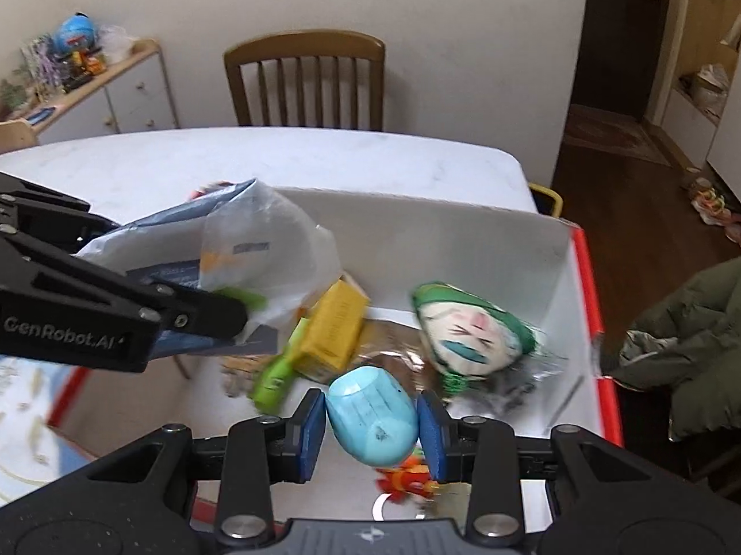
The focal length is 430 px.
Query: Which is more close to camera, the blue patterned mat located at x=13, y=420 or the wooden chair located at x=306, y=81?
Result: blue patterned mat
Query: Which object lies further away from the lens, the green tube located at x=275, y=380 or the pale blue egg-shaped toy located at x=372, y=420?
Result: green tube
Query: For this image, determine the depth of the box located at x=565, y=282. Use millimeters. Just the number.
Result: 280
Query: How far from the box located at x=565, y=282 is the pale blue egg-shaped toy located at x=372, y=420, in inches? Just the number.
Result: 8.1
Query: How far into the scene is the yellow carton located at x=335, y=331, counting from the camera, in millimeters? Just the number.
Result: 301
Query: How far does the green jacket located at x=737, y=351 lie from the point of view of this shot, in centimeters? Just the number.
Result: 41.6
